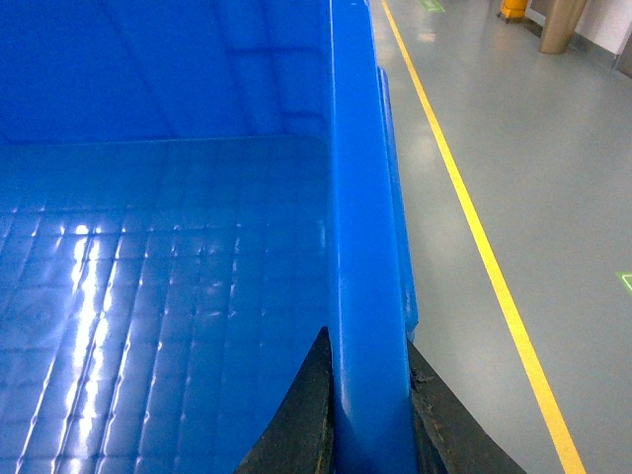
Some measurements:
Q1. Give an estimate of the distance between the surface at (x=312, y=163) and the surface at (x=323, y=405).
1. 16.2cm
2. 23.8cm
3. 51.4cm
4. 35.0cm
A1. 2

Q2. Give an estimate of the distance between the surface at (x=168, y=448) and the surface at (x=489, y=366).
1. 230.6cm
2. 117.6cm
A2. 2

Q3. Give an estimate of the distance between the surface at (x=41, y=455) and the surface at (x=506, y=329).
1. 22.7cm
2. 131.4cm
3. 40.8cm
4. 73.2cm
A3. 2

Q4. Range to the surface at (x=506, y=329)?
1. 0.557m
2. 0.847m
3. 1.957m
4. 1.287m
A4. 4

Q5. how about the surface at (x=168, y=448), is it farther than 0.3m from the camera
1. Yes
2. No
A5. 2

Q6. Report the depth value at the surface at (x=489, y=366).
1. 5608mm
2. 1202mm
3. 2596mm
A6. 2

